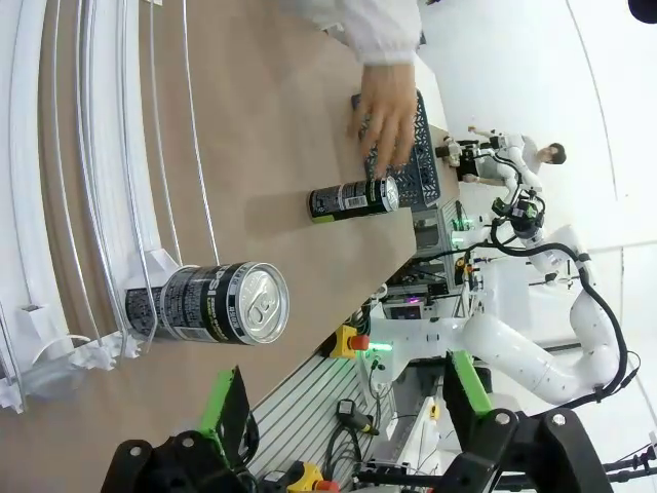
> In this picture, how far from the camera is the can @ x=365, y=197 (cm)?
55.4 centimetres
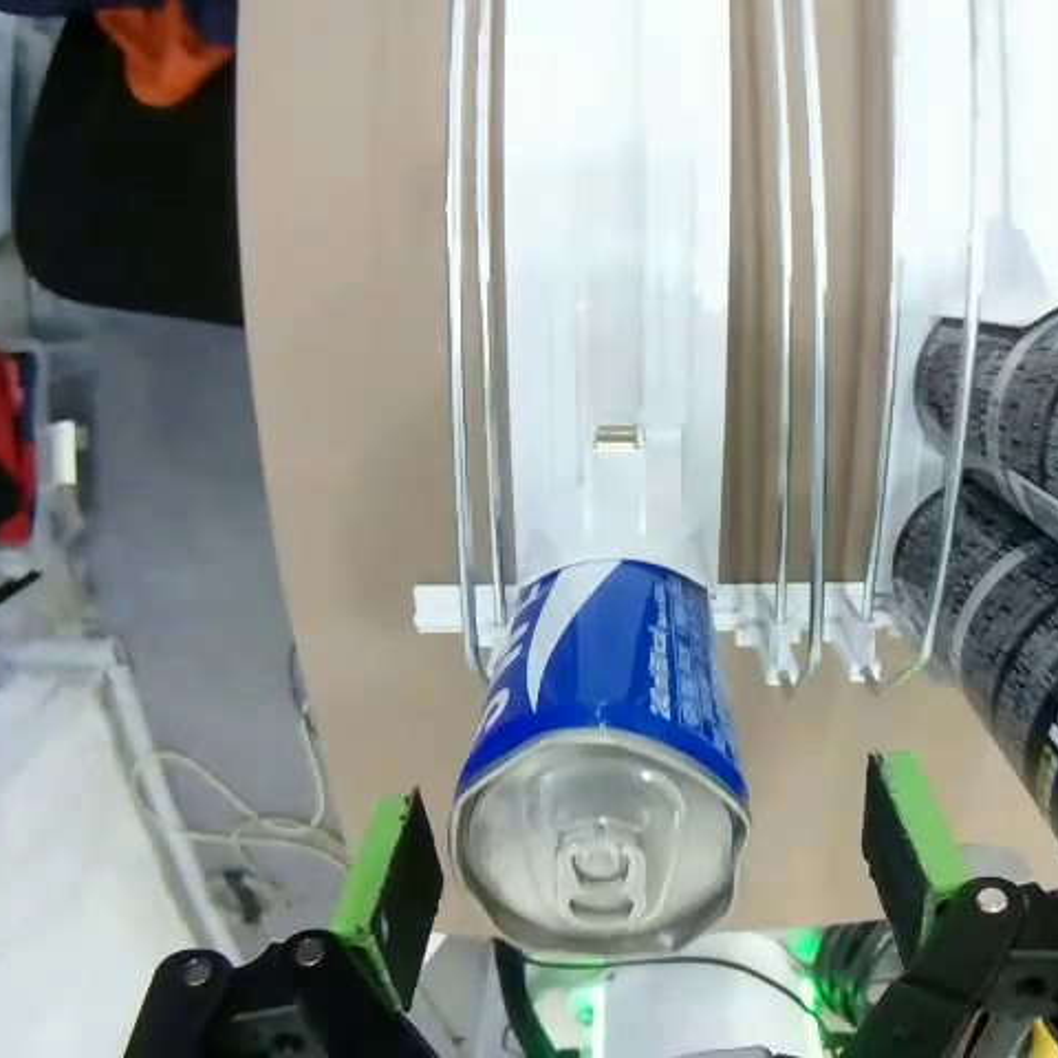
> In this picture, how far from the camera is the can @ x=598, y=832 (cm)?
12.2 centimetres
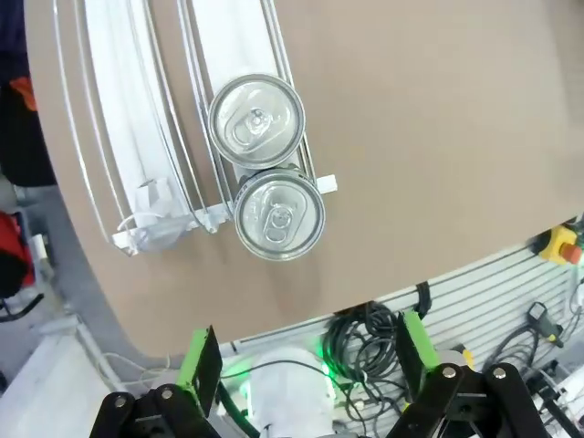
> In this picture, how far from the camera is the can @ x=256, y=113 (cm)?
17.5 centimetres
